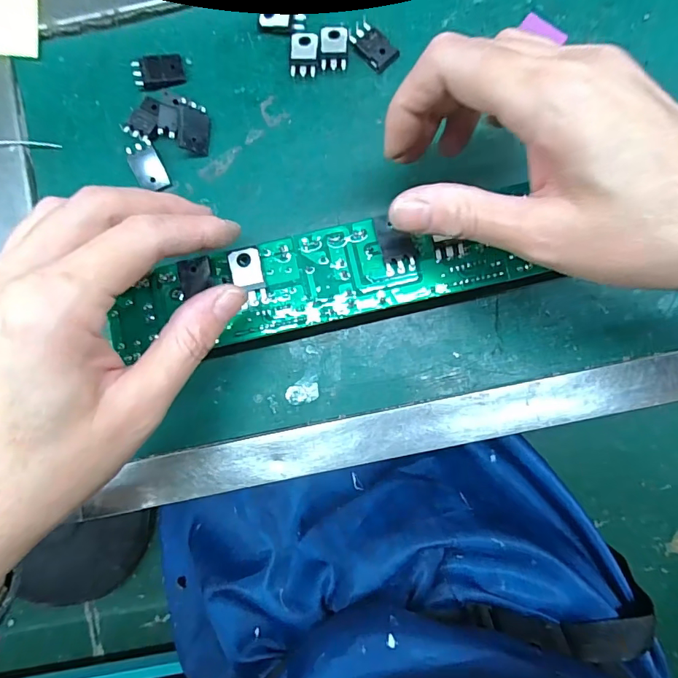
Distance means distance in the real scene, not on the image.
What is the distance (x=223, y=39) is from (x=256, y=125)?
0.06 m

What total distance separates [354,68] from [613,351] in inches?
8.00

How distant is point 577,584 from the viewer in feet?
0.99

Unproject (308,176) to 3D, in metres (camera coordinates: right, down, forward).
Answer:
(-0.017, -0.088, 0.243)

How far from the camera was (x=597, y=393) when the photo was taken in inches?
8.95

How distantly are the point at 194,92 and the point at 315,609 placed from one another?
1.066ft

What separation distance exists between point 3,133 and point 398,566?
0.34m

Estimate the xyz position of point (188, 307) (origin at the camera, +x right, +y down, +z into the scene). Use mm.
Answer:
(-57, -12, 169)

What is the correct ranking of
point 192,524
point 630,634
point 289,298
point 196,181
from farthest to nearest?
point 192,524 → point 630,634 → point 196,181 → point 289,298

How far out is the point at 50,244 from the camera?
0.480 feet

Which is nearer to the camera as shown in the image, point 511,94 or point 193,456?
point 511,94

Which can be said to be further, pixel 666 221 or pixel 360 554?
pixel 360 554

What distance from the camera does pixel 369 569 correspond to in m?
0.30

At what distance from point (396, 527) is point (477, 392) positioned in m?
0.13

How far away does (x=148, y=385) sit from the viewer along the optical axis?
0.513 feet

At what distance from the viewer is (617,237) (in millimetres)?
141

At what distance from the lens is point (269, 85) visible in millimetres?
249

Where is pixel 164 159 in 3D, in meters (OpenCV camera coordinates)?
(-0.095, -0.097, 0.243)

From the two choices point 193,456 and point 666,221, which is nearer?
point 666,221

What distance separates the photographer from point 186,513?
0.38 metres

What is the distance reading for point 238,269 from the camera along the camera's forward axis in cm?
21.0

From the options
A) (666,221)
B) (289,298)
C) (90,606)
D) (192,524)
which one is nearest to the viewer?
(666,221)

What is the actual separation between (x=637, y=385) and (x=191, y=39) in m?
0.30
